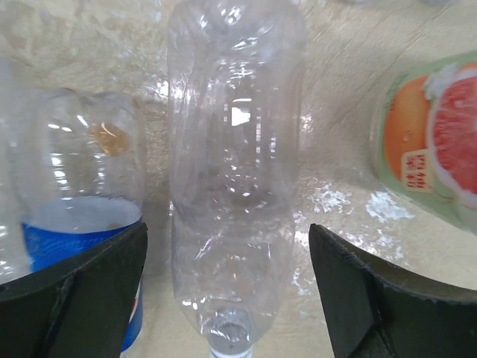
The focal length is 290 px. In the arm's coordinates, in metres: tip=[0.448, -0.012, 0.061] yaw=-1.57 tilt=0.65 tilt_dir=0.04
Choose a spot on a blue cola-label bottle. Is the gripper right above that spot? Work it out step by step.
Blue cola-label bottle: at (71, 224)
Going straight down, the gripper lands at: (231, 208)
Offset right in the image ≈ -0.075 m
Offset up in the image ≈ 0.005 m, ignoring height (the point only appears below the landing spot because of the viewpoint)
Image right, in the arm's axes = (cos(yaw), sin(yaw)) = (cos(-1.57), sin(-1.57)) = (0.001, -1.000)
Image up, in the arm's axes = (-sin(yaw), cos(yaw)) = (1.000, 0.001)
Move = offset right × image right + offset up × image up = -0.075 × (0.001, -1.000) + 0.005 × (1.000, 0.001) = (0.005, 0.075) m
Goal = tip + move = (0.448, -0.012) + (0.005, 0.075) = (0.453, 0.063) m
Distance to move = √(0.005² + 0.075²) = 0.075 m
Lined up (within 0.02 m)? 0.075 ≥ 0.02, so no
